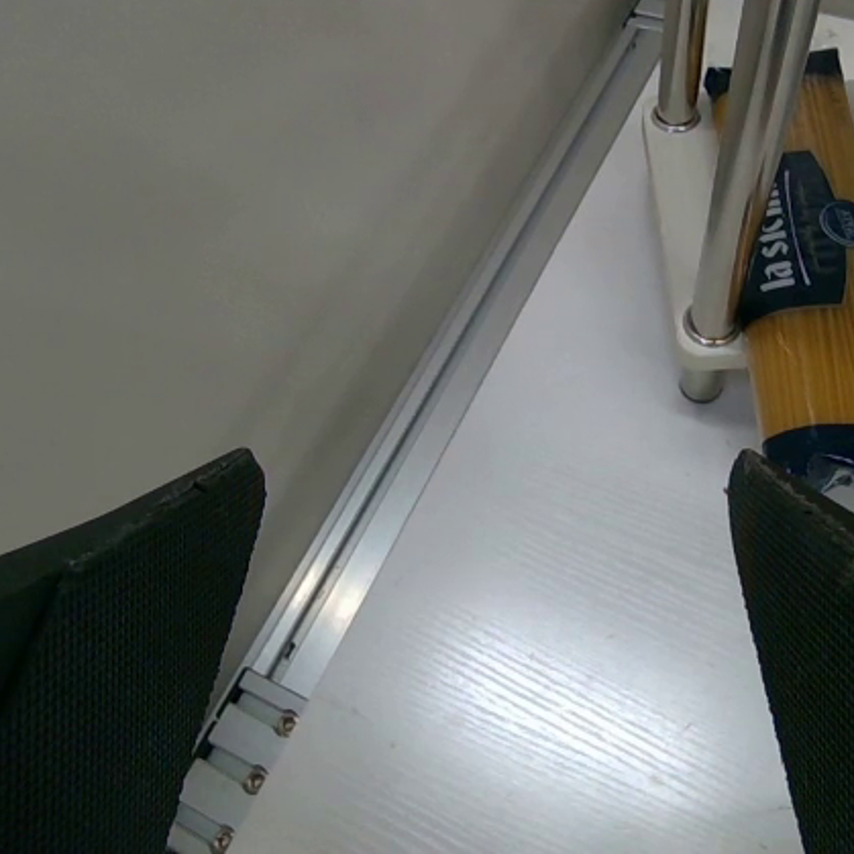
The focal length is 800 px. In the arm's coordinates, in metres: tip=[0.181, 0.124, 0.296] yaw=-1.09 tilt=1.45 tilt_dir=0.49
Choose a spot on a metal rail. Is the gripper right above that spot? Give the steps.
Metal rail: at (463, 355)
Where the gripper would land: (556, 717)
Gap right in the picture ≈ -0.056 m
Gap up in the picture ≈ 0.214 m
Picture right, in the arm's axes = (cos(yaw), sin(yaw)) = (cos(-1.09), sin(-1.09)) = (0.462, -0.887)
Picture up, in the arm's axes = (-sin(yaw), cos(yaw)) = (0.887, 0.462)
Move = gap right · picture right + gap up · picture up = -0.056 · (0.462, -0.887) + 0.214 · (0.887, 0.462) = (0.164, 0.149) m
Goal = tip + move = (0.181, 0.124) + (0.164, 0.149) = (0.345, 0.273) m
Length of the move = √(0.164² + 0.149²) = 0.222 m
Lined up (within 0.02 m)? 0.222 ≥ 0.02, so no
